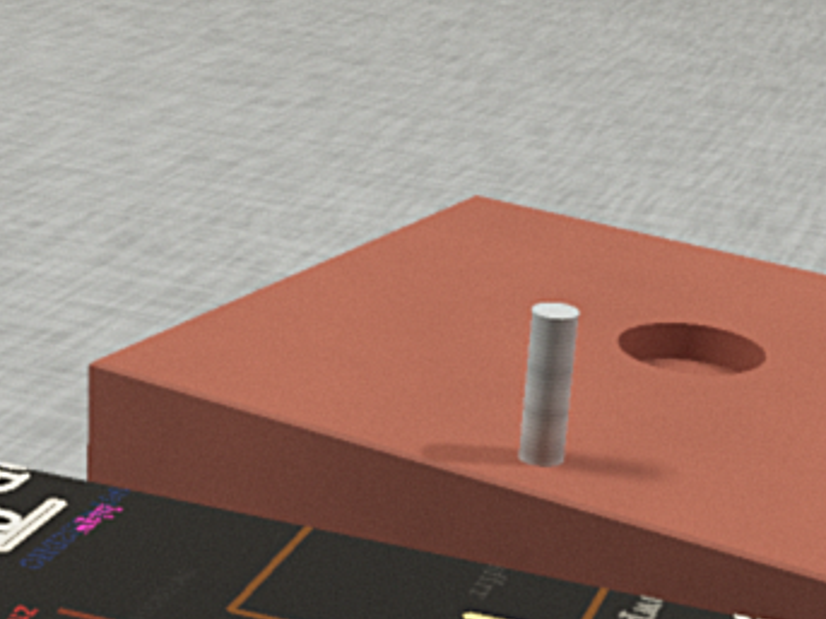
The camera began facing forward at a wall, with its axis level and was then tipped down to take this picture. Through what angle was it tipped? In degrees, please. approximately 19 deg
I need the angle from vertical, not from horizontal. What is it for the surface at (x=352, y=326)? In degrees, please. approximately 90 deg
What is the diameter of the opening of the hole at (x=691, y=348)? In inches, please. approximately 0.8 inches
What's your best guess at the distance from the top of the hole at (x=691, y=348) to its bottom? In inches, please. approximately 0.2 inches
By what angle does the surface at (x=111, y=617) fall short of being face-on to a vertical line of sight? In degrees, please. approximately 0 deg
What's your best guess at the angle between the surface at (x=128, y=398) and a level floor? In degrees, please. approximately 90 deg
